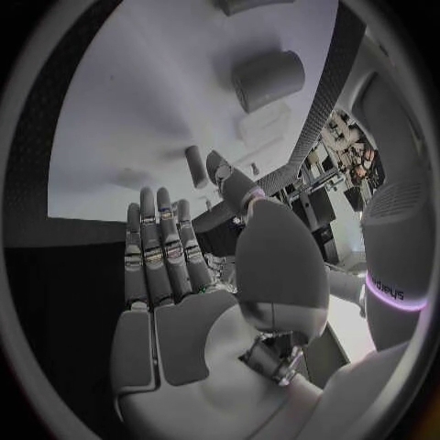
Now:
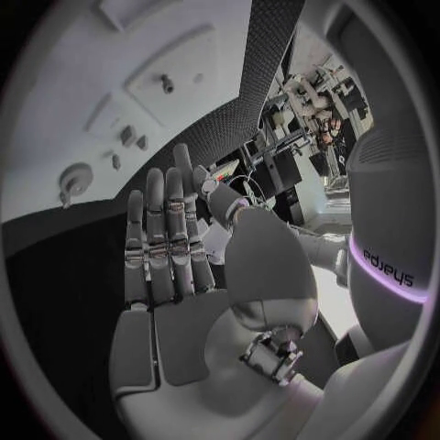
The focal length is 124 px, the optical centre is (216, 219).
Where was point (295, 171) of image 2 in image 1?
[330, 208]
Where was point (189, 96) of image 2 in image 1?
[259, 167]
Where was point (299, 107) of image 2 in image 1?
[332, 141]
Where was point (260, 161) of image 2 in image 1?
[296, 199]
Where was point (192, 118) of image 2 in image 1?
[256, 177]
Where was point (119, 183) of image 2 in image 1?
[194, 214]
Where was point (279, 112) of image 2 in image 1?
[313, 151]
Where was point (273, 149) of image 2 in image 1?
[309, 188]
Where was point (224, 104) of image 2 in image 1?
[277, 167]
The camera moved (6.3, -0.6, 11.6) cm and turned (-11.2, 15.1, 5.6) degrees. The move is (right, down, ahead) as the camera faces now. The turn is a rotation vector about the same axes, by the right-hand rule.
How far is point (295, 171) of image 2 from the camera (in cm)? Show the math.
In image 1: (330, 208)
Lens distortion: too large to triangulate
Depth ≈ 107.0 cm
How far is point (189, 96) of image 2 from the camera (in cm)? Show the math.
In image 1: (259, 167)
Lens distortion: too large to triangulate
Depth ≈ 16.0 cm
